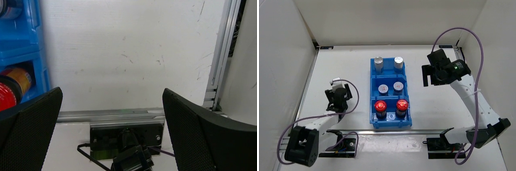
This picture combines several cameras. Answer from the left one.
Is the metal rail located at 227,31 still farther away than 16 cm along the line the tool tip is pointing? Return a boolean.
True
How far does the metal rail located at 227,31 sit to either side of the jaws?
Probably 28.4 cm to the right.
